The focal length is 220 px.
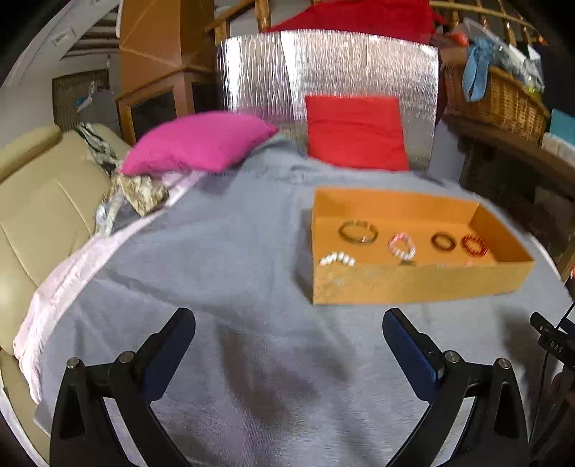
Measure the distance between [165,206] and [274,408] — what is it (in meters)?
0.573

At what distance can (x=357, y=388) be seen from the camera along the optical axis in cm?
16.1

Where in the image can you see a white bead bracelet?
(337,257)

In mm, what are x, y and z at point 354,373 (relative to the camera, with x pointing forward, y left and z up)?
(174, -63, -119)

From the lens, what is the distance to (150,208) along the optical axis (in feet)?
1.685

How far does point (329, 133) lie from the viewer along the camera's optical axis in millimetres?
748

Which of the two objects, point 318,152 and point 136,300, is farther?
point 318,152

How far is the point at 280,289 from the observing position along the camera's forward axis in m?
0.271

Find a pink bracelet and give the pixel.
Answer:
(401, 246)

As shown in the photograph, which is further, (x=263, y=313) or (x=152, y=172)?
(x=152, y=172)

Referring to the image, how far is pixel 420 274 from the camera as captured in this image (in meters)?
0.204

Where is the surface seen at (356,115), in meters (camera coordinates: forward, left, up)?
(0.733, -0.275, 0.518)

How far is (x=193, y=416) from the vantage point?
140 mm

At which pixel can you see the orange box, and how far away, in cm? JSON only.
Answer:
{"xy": [414, 284], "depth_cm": 21.3}

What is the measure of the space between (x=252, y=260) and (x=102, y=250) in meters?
0.391

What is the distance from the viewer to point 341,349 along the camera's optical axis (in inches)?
7.75

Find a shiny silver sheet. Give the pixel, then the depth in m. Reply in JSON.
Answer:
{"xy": [330, 64], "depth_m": 0.682}

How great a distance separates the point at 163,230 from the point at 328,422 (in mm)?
426

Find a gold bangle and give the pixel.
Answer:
(358, 232)

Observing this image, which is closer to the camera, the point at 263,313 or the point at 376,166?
the point at 263,313

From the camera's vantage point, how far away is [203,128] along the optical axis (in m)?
0.470

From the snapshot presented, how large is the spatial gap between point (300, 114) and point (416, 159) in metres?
0.581

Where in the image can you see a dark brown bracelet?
(443, 242)
